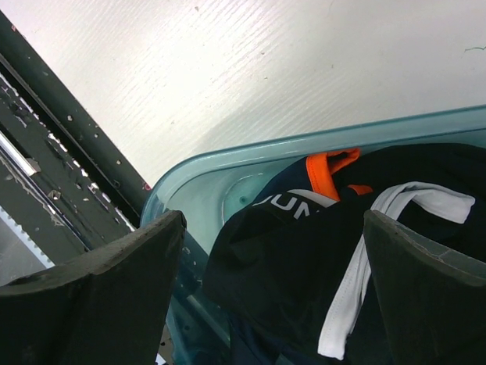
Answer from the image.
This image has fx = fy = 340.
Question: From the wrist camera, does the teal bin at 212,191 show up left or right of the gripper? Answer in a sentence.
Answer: In this image, the teal bin at 212,191 sits on the gripper's left.

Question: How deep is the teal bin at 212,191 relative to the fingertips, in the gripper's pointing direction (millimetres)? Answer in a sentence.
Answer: The approach depth from the fingertips to the teal bin at 212,191 is about 119 millimetres.

